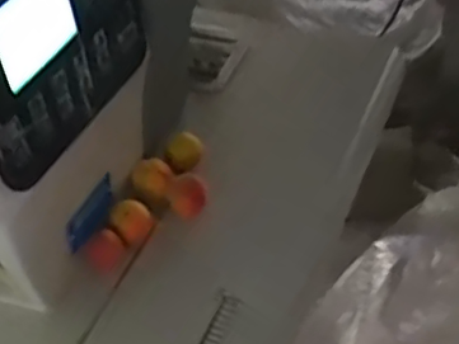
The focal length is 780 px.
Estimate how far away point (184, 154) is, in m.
0.553
